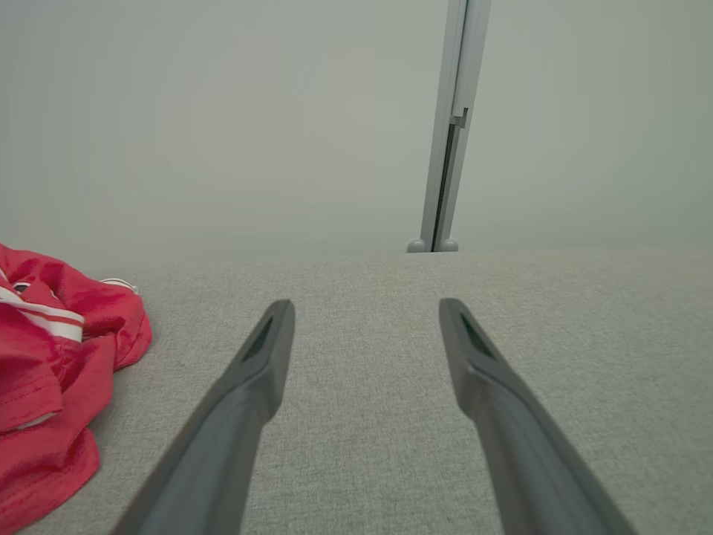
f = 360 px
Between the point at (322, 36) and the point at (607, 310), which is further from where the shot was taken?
The point at (322, 36).
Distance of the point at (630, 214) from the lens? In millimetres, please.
812 millimetres.
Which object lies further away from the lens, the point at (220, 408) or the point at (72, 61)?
The point at (72, 61).
